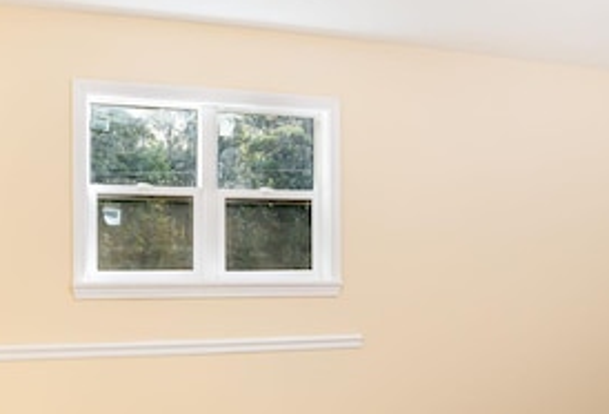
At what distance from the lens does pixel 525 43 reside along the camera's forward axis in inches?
139

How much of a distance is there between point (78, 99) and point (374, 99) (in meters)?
1.58

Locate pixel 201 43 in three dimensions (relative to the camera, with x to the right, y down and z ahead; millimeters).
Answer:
(-543, -817, 2985)

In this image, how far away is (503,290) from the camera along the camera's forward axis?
3.63 metres

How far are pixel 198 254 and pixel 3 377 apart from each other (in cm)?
111

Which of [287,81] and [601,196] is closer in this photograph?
[287,81]

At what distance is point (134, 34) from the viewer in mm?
2843

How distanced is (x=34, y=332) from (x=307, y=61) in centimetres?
197

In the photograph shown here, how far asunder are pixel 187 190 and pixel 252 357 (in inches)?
36.2

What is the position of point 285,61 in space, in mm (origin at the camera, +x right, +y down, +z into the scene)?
(-127, -754, 3175)

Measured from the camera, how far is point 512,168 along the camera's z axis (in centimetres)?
370

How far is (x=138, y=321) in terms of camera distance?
275 cm

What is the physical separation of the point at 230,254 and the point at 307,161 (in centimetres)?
68

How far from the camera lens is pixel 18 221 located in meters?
2.56

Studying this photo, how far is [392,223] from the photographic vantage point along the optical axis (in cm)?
336

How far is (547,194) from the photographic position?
149 inches

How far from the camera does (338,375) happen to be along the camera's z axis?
3.15 m

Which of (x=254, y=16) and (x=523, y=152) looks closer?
(x=254, y=16)

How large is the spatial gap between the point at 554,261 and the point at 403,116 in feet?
4.28

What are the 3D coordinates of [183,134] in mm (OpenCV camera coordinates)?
(-642, -367, 2995)
